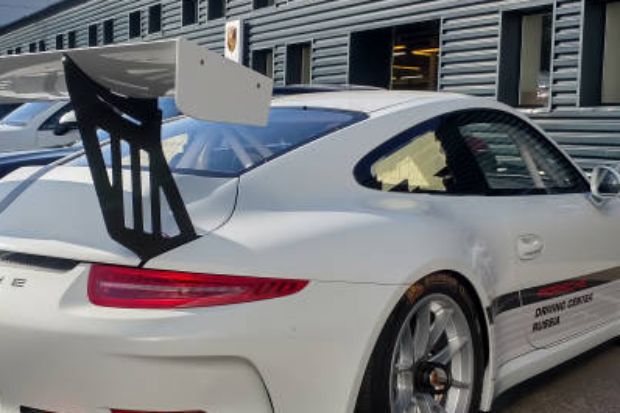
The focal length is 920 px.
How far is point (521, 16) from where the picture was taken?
590 inches

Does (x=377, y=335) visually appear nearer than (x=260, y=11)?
Yes

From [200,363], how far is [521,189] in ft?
6.02

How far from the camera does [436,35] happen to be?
17.4 meters

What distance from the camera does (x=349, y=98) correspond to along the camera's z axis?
3.66m

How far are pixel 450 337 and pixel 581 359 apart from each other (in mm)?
1355

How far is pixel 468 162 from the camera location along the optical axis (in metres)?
3.54

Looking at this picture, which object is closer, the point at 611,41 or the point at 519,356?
the point at 519,356

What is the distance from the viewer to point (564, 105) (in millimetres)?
13746

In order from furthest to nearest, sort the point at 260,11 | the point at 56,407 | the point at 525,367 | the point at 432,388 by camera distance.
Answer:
the point at 260,11
the point at 525,367
the point at 432,388
the point at 56,407

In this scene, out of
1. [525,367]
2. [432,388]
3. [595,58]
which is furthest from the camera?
[595,58]

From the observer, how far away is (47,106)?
9.55 metres

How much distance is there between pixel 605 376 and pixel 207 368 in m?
2.60

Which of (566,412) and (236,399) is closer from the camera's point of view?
(236,399)

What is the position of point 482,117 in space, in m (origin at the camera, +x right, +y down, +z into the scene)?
(0.69, -0.36, 3.78)

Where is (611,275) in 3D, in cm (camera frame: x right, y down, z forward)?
(137, 31, 427)

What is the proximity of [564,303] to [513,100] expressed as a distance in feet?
38.0

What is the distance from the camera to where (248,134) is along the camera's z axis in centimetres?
329

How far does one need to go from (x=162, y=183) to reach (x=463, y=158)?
4.60 ft

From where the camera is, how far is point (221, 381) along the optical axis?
245 centimetres

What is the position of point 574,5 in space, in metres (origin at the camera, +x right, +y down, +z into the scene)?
(3.76, -2.86, 13.52)

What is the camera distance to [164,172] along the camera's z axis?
2562mm

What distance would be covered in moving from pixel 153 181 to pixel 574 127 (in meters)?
11.9
